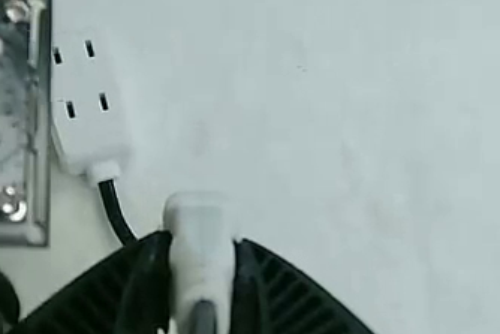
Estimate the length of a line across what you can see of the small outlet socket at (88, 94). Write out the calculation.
Actual span ≈ 5.7 cm
Edge pixels: (84, 30), (95, 182)
Span in the image = √((95 − 84)² + (182 − 30)²) = 152 px
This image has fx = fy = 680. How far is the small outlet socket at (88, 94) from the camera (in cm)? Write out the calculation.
Distance from the camera = focal length × actual span / span in the image = 680 × 5.7 / 152 = 25.5 cm
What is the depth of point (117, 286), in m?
0.116
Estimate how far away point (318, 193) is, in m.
0.253
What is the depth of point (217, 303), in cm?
12.2
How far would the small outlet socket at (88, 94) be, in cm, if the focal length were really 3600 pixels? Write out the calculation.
Distance from the camera = focal length × actual span / span in the image = 3600 × 5.7 / 152 = 135.0 cm
